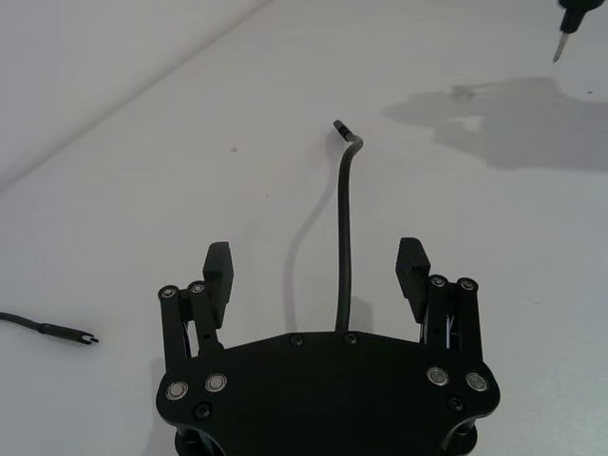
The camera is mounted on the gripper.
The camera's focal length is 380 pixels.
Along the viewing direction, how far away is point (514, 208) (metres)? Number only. 0.265
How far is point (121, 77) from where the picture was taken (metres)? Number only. 0.405
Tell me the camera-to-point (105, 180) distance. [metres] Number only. 0.354
